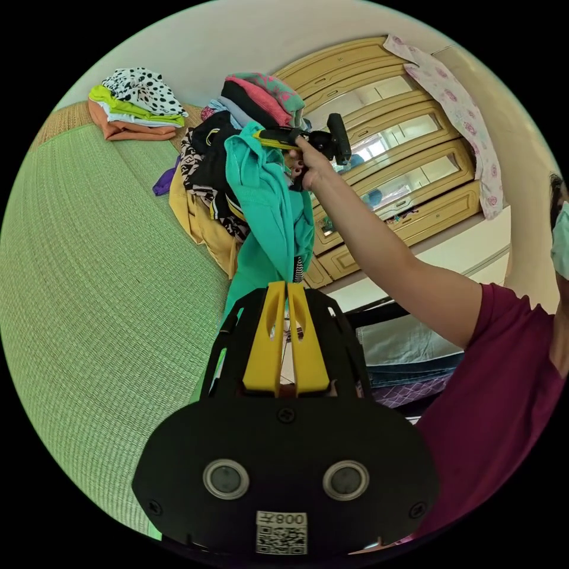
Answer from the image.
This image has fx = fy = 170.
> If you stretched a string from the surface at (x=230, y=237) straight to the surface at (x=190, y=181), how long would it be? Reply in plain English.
Straight-line distance, the surface at (x=230, y=237) to the surface at (x=190, y=181): 0.177 meters.
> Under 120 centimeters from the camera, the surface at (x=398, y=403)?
Yes.
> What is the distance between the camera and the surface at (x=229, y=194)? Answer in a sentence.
The surface at (x=229, y=194) has a depth from the camera of 0.320 meters.
